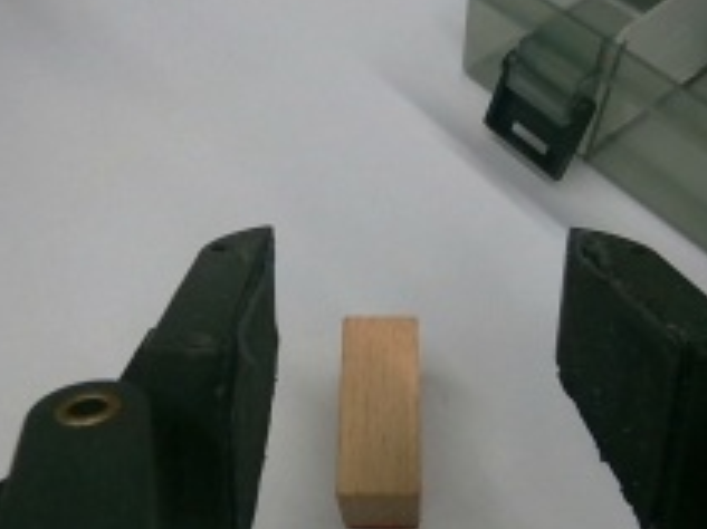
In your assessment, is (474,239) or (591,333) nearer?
(591,333)

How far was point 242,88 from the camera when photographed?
22.0cm

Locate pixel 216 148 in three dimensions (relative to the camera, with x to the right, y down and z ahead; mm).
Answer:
(-39, -33, 206)

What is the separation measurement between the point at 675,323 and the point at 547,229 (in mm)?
119

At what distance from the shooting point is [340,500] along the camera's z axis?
0.129 m

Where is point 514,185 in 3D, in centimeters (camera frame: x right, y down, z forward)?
(4.3, -2.1, 19.5)

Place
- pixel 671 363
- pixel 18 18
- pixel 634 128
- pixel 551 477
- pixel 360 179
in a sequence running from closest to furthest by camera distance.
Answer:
pixel 671 363 < pixel 551 477 < pixel 634 128 < pixel 360 179 < pixel 18 18

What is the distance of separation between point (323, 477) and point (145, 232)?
0.264ft

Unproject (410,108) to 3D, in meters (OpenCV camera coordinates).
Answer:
(0.017, -0.046, 0.213)

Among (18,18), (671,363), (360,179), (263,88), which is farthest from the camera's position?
(18,18)

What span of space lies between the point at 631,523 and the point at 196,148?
144 mm

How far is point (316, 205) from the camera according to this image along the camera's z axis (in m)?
0.194

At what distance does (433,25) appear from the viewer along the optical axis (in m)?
0.234

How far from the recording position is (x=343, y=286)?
0.587ft

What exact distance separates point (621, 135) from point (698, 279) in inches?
1.56

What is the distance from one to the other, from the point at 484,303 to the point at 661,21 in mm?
80

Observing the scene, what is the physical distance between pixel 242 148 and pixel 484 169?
0.068 m

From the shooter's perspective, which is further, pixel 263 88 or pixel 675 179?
pixel 263 88

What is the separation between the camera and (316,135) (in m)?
0.208

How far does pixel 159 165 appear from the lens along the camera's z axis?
0.669 feet

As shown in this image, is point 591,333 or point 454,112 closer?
point 591,333

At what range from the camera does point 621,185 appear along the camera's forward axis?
18.9 centimetres

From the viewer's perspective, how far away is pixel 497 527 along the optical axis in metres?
0.146
